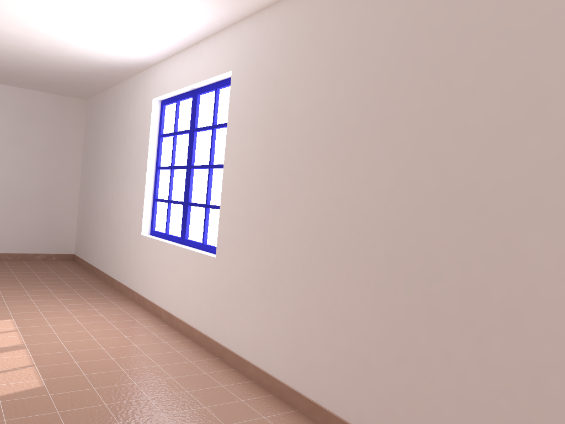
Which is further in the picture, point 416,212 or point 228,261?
point 228,261

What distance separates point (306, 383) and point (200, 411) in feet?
1.97

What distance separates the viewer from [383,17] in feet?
8.01

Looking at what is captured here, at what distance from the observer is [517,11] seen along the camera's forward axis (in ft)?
6.10

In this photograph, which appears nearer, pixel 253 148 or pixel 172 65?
pixel 253 148

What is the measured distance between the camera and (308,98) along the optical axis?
2913 millimetres

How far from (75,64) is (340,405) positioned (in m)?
4.70

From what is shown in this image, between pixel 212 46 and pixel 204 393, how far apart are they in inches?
106

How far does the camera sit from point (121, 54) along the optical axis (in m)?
4.86

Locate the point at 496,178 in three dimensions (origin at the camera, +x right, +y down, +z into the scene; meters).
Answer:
(0.83, -0.13, 1.89)

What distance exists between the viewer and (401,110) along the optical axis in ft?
7.56

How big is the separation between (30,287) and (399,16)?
192 inches

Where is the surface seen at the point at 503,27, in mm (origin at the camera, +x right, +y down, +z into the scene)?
(860, -716, 1904)

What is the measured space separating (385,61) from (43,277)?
5250 millimetres

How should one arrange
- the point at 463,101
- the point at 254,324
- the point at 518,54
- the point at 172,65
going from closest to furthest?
1. the point at 518,54
2. the point at 463,101
3. the point at 254,324
4. the point at 172,65

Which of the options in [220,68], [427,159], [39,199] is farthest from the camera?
[39,199]

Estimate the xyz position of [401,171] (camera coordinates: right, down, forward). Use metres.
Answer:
(0.56, -0.19, 2.28)

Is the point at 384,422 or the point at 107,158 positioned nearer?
the point at 384,422

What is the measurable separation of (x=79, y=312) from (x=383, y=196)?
334 centimetres

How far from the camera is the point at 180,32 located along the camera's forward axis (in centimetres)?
403

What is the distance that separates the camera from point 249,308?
3.30 m

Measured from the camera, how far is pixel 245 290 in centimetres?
336

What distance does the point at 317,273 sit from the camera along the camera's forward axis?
2738 millimetres
